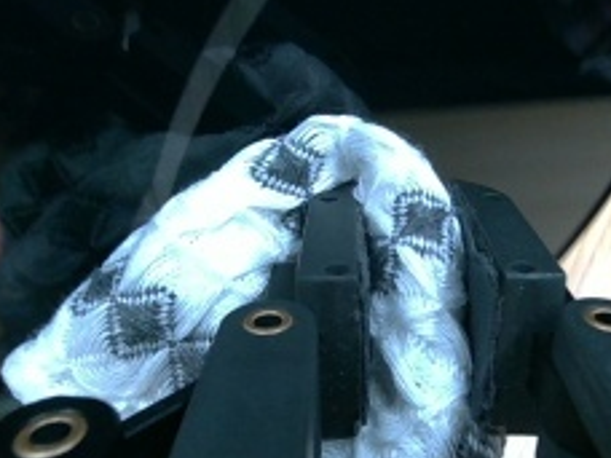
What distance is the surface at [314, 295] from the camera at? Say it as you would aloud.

Eight centimetres

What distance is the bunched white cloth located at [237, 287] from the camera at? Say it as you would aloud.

Nine centimetres

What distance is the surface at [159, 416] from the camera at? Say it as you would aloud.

Seven centimetres

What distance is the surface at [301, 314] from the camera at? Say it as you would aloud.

Seven centimetres

